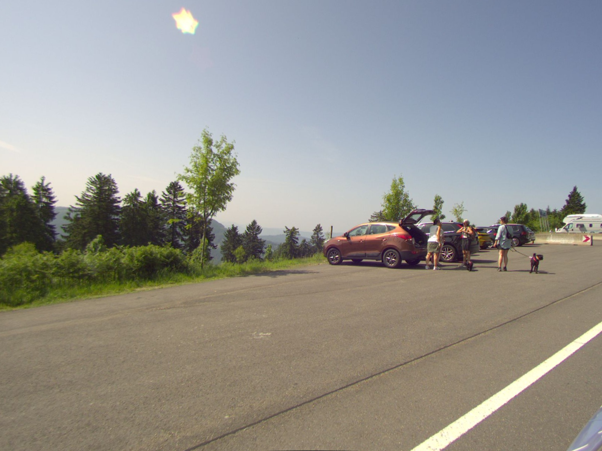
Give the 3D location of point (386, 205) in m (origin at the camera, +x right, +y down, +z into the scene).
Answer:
(5.89, -1.37, 25.47)

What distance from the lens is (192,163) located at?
1261cm

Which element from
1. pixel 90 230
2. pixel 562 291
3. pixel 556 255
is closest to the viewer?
pixel 562 291

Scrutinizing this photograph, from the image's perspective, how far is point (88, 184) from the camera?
79.5 m

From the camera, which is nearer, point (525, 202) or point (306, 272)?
point (306, 272)

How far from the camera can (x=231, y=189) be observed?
12720 mm

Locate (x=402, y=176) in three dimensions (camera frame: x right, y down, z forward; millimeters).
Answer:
(7108, -3276, 25763)

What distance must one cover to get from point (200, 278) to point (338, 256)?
18.3 feet

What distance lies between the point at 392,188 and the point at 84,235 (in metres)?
71.7

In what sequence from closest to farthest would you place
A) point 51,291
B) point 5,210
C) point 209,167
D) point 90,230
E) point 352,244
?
point 51,291 → point 209,167 → point 352,244 → point 5,210 → point 90,230

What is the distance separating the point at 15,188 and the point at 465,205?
84.7 m

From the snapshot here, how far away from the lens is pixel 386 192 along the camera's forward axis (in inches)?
992

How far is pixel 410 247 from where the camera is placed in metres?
12.9

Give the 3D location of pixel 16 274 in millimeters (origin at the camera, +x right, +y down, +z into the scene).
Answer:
(-6671, 1100, 9044)

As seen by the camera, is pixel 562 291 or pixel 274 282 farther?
pixel 274 282

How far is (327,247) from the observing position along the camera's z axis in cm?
1529

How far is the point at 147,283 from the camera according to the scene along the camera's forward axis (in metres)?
10.6

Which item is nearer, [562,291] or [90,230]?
[562,291]

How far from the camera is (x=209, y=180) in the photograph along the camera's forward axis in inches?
500

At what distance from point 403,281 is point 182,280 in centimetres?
654

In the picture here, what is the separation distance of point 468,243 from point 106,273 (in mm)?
12058

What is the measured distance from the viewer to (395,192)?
25.4 m

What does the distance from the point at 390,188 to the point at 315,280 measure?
17285 millimetres
